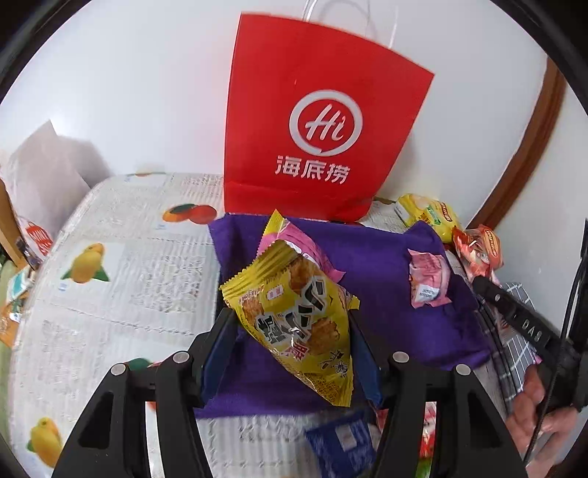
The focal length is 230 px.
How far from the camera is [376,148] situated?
0.816 feet

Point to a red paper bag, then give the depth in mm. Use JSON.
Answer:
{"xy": [316, 121], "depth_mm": 219}

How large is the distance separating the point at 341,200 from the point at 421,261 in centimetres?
14.4

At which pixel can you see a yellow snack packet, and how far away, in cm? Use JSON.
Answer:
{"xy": [298, 324], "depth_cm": 9.6}

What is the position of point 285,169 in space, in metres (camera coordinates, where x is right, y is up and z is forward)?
(-0.006, 0.109, 0.270)

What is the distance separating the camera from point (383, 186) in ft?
1.433

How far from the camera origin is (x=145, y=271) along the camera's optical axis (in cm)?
22.3

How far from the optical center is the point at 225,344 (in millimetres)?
90

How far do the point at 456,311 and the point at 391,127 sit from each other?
0.262 metres

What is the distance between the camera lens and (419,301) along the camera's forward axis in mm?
255

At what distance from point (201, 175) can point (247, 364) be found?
0.335m

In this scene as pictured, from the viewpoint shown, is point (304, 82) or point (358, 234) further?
point (358, 234)

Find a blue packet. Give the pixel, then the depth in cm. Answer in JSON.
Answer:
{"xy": [342, 441], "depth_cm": 12.7}

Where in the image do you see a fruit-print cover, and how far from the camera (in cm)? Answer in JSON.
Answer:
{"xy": [110, 265], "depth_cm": 21.4}

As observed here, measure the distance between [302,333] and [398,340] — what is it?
0.189 metres

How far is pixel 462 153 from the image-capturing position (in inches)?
14.29

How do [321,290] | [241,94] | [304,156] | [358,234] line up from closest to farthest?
[321,290]
[241,94]
[304,156]
[358,234]

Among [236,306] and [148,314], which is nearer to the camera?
[236,306]

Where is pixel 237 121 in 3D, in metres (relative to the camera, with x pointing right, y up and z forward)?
(-0.059, 0.150, 0.215)

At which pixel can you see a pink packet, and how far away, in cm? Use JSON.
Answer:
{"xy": [428, 279], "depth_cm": 25.6}

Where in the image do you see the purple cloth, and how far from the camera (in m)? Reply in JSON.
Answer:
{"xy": [371, 250], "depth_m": 0.308}

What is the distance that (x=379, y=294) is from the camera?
26.7 centimetres

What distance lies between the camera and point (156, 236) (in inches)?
10.29
